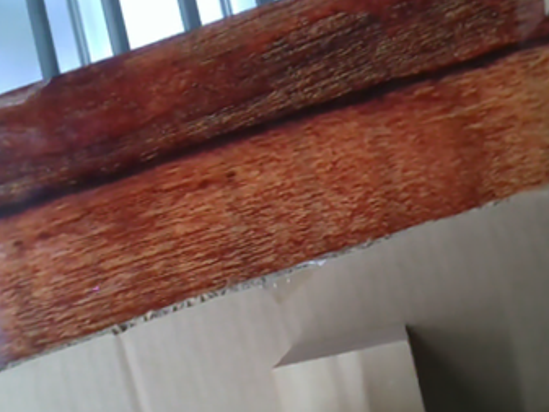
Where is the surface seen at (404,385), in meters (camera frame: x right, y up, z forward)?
(0.053, -0.073, 0.298)

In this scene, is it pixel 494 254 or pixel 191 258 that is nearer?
pixel 494 254

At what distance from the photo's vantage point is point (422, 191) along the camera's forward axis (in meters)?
0.368

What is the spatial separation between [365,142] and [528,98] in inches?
3.25

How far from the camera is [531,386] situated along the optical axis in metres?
0.349

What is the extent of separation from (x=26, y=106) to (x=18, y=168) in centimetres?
3.3

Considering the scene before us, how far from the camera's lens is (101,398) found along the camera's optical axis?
1.241 feet

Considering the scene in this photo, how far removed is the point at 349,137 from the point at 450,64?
62 mm

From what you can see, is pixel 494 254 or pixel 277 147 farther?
pixel 277 147

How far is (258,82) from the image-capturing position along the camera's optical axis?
38.2 cm

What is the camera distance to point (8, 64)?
40.1 centimetres

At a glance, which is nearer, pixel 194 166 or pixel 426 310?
pixel 426 310

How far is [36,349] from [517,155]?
266mm

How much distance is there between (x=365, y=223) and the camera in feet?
1.217

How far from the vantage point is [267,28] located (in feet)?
1.257

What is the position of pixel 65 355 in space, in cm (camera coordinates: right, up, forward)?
(-10.8, -7.8, 38.3)

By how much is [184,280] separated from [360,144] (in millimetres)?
115

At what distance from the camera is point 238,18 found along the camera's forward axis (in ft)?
1.264

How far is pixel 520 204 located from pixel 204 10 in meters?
0.189

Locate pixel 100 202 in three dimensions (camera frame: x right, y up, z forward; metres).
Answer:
(-0.092, 0.002, 0.390)

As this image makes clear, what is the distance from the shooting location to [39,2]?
1.315ft
